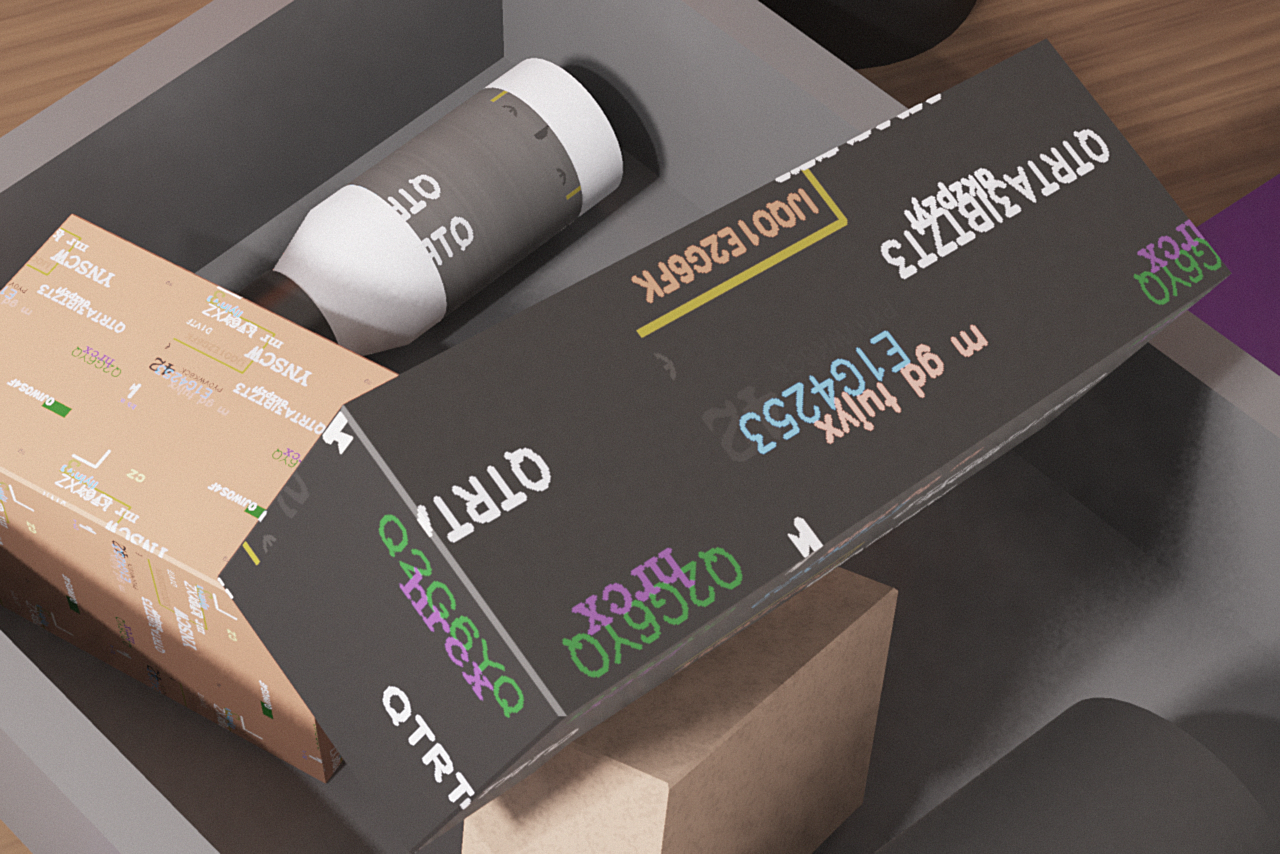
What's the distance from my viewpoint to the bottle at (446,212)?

63.8 cm

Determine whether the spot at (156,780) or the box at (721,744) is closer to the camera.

the box at (721,744)

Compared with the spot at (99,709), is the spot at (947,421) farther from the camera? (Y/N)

N

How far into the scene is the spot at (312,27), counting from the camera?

64.6 cm

